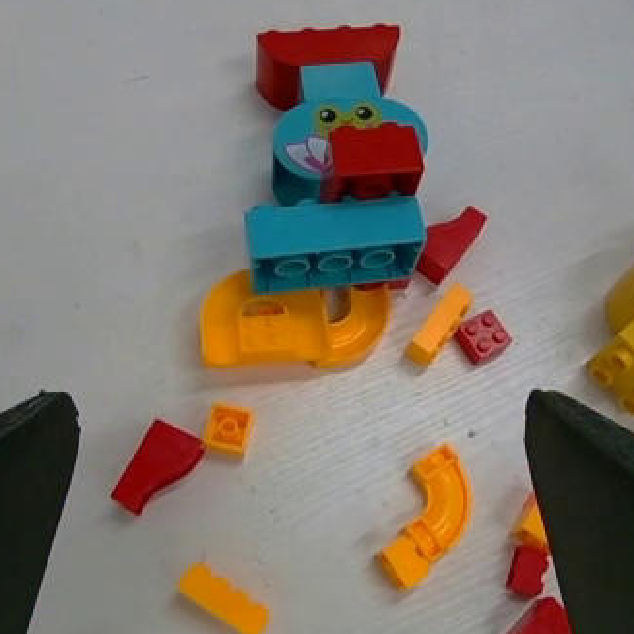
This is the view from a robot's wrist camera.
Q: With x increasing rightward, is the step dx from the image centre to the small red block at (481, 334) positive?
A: yes
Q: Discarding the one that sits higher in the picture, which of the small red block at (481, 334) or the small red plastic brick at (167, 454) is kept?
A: the small red plastic brick
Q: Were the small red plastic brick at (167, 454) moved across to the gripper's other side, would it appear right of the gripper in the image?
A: yes
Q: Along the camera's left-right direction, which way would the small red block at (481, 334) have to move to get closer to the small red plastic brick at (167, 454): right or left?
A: left
